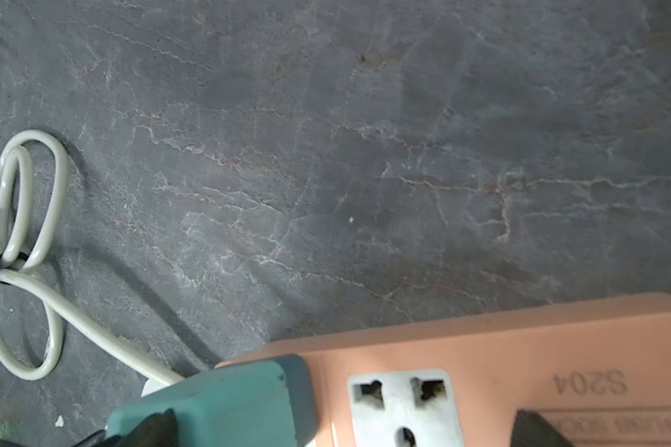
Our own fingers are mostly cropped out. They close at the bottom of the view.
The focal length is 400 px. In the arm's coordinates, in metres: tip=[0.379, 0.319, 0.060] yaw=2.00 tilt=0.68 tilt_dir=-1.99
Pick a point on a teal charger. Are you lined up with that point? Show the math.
Teal charger: pixel (232, 437)
Where the gripper would land, going straight down: (390, 392)
Offset right in the image ≈ -0.029 m
Offset up in the image ≈ -0.004 m
Image right, in the arm's axes = (cos(yaw), sin(yaw)) = (cos(2.00), sin(2.00)) = (-0.416, 0.909)
Image up, in the arm's axes = (-sin(yaw), cos(yaw)) = (-0.909, -0.416)
Move = offset right × image right + offset up × image up = -0.029 × (-0.416, 0.909) + (-0.004) × (-0.909, -0.416) = (0.016, -0.025) m
Target = tip + move = (0.379, 0.319) + (0.016, -0.025) = (0.395, 0.294) m
Distance to move = √(0.016² + (-0.025)²) = 0.030 m
Lined up (within 0.02 m)? 0.030 ≥ 0.02, so no
